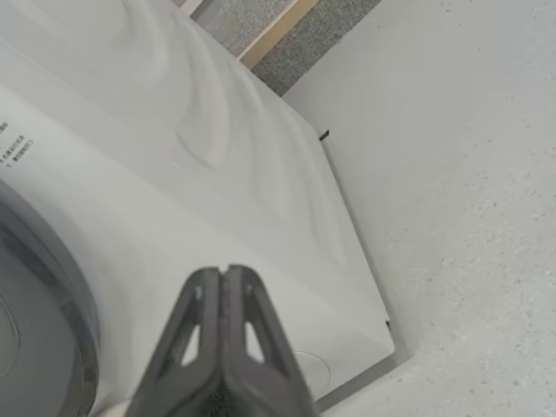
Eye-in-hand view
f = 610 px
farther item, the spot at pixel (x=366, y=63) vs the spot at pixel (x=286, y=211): spot at pixel (x=366, y=63)
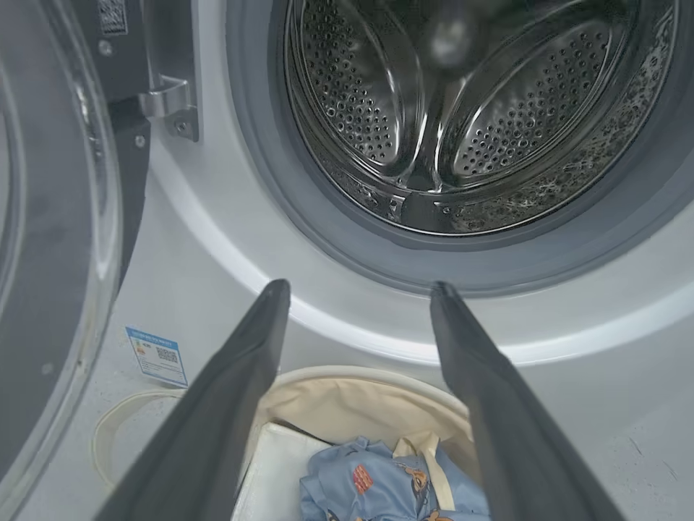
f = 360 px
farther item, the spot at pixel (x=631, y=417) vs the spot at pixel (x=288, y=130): spot at pixel (x=631, y=417)
